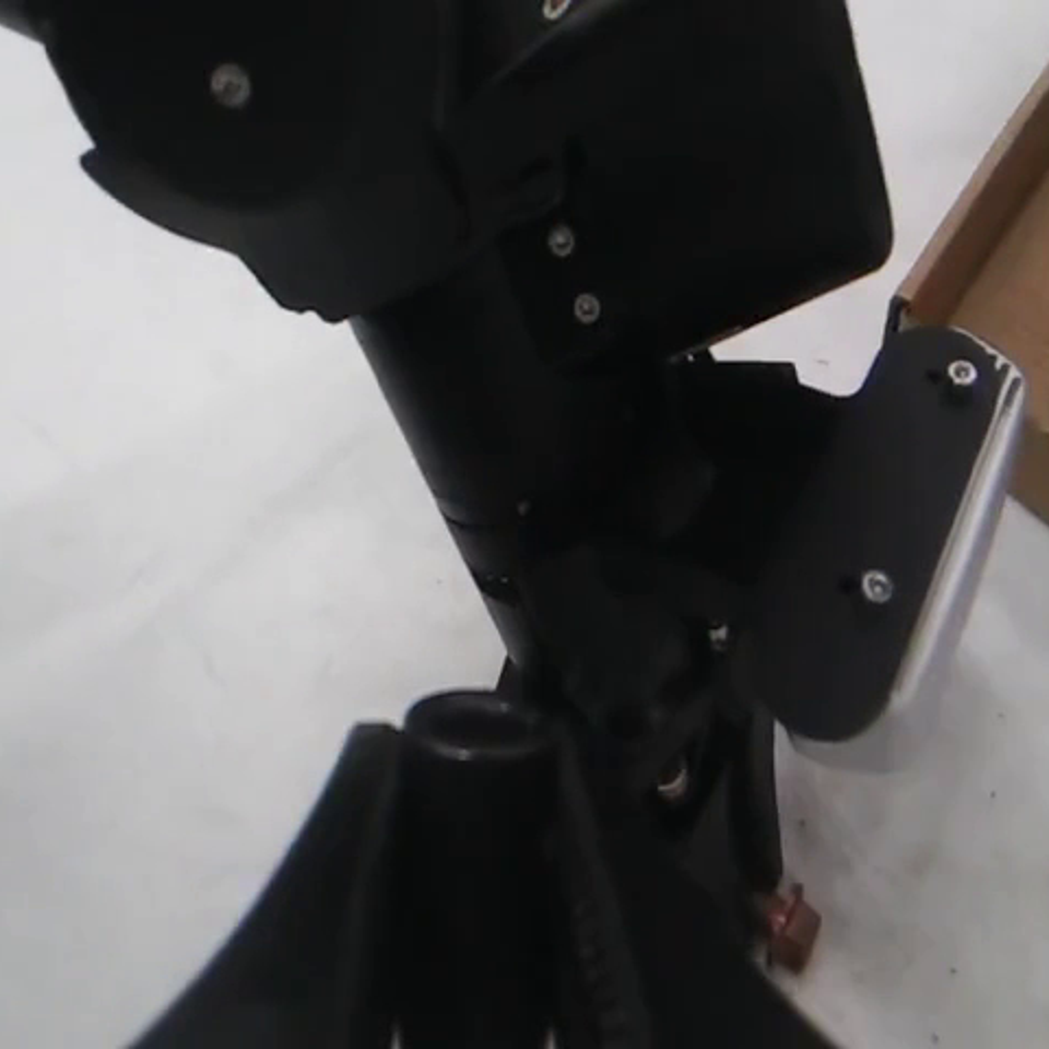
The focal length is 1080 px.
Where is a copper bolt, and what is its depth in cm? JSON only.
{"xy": [792, 918], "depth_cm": 27.2}
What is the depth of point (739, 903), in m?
0.27
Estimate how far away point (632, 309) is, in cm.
16.1
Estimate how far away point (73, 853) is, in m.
0.32
